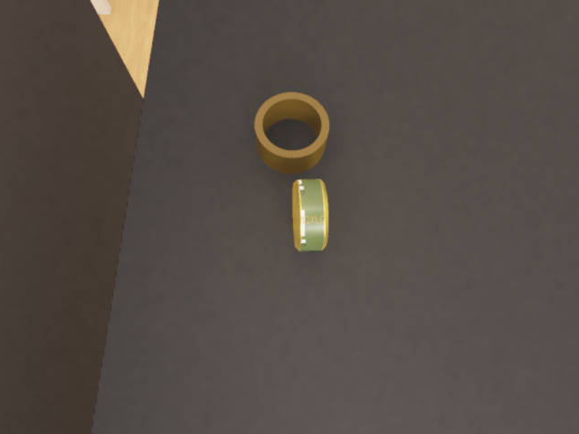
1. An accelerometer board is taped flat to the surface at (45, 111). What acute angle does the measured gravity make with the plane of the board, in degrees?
~0°
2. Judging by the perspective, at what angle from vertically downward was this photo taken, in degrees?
~18°
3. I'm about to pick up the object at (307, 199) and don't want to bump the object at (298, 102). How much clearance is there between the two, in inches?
~1.2 inches
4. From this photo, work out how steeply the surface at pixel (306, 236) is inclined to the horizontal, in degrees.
~52°
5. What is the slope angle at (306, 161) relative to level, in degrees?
~90°
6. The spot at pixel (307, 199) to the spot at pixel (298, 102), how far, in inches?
~6.3 inches
